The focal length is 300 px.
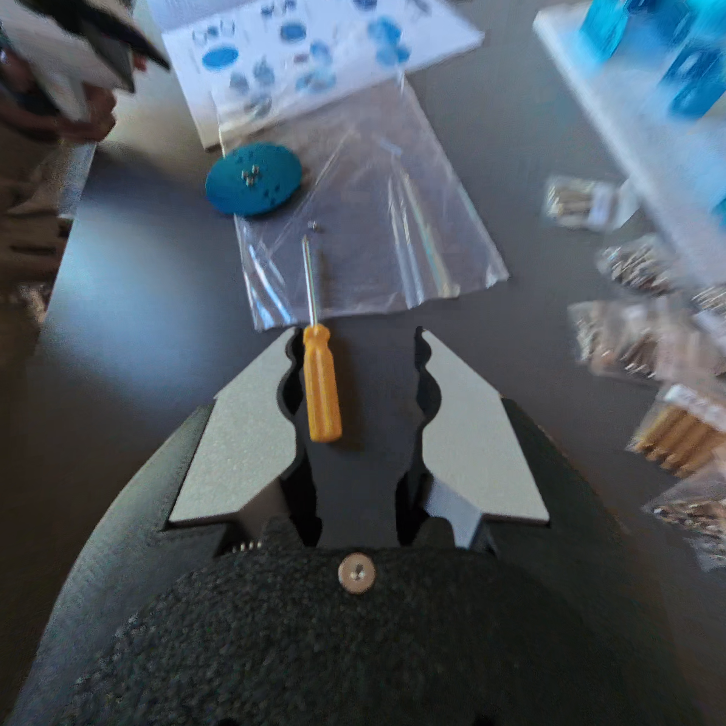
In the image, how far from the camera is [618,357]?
0.571 feet

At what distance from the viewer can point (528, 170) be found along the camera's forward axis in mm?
233

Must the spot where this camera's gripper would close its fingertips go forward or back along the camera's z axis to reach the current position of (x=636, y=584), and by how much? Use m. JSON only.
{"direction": "back", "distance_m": 0.100}

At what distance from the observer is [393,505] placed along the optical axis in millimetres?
160

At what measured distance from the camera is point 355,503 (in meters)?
0.161

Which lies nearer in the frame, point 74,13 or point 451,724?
point 451,724

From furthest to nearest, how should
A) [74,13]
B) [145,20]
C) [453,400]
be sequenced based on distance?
1. [145,20]
2. [74,13]
3. [453,400]

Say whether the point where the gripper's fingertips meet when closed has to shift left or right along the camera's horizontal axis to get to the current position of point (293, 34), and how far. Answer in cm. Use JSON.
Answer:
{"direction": "left", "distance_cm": 7.3}

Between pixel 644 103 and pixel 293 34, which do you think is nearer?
pixel 644 103

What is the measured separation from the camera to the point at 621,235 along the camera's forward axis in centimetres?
20.5

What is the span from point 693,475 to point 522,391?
0.083 metres

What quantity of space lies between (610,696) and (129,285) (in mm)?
295

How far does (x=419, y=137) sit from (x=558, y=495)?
289 mm

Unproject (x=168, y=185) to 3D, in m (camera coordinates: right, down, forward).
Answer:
(-0.167, -0.152, 0.262)

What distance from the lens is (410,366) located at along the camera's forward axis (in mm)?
186

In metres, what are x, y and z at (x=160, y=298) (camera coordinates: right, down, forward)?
(-0.147, -0.047, 0.220)

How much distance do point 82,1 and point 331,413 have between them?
316mm

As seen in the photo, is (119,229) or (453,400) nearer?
(453,400)

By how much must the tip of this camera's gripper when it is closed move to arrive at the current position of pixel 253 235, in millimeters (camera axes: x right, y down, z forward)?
(-84, -83, 82)

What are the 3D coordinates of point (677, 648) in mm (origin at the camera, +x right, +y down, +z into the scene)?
(134, 122, 130)

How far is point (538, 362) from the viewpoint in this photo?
0.180 m

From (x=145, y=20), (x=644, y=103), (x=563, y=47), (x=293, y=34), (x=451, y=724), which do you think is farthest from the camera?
(x=145, y=20)

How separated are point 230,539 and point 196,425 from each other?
0.114 ft

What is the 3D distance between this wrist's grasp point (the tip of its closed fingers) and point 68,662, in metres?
0.130

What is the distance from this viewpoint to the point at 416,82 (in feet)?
0.925

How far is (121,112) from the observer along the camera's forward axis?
1.005ft

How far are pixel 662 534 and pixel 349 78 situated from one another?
41.5 centimetres
